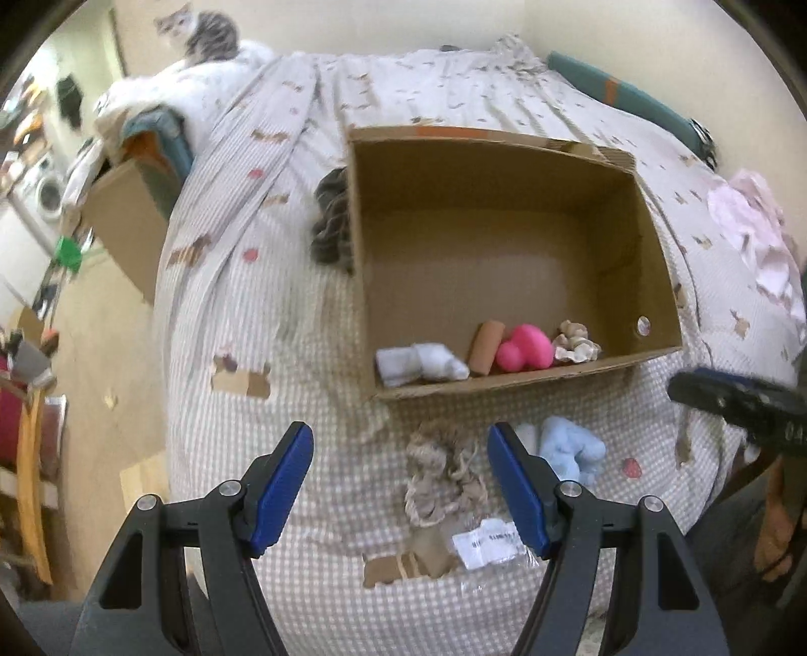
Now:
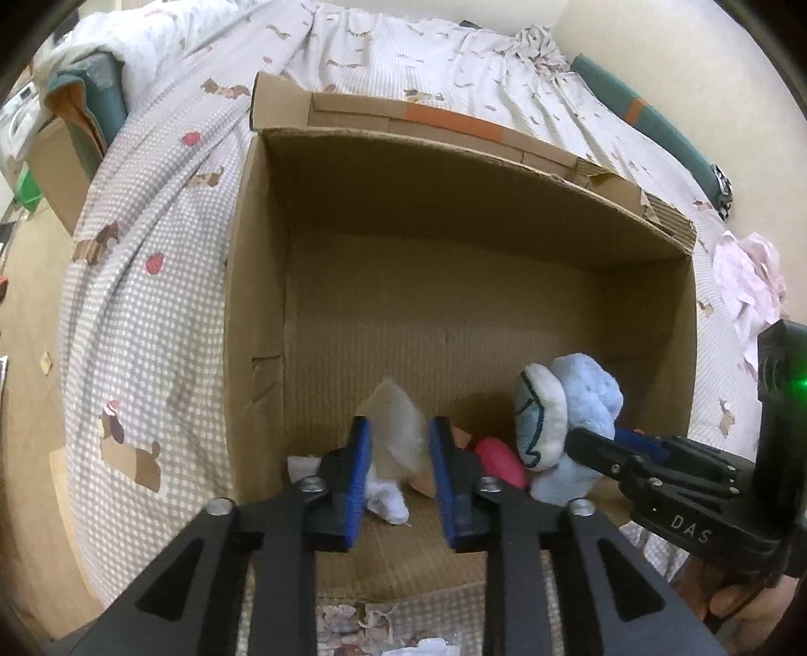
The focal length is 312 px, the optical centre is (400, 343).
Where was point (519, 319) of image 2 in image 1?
[523, 250]
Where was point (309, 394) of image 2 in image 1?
[387, 309]
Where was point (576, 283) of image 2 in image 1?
[562, 224]
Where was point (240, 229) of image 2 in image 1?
[353, 183]
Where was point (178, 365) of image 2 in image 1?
[282, 313]
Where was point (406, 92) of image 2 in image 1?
[413, 120]
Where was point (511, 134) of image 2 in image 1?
[499, 134]
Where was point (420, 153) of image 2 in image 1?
[431, 145]
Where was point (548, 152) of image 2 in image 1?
[528, 140]
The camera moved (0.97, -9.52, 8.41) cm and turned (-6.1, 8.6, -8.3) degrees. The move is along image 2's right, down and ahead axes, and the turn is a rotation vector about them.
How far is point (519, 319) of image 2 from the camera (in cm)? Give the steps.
In image 1: (523, 250)
Lens distortion: too large to triangulate
Estimated depth ≈ 22.1 cm
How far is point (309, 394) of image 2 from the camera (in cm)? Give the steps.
In image 1: (387, 309)
Lens distortion: small
With the camera's turn undone = (387, 309) rotated by (6.1, -8.6, 8.3) degrees = (347, 269)
Shift in y = 269 - 394 = -125 px
Pixels from centre = 269 - 343 = -74 px
Depth = (focal length × move down - pixels from centre × move ahead) / shift = (312 × (-9.52) - (-74) × 8.41) / (-125) = (-2970.24 - (-622.34)) / (-125) = -2347.9 / (-125) = 18.8 cm
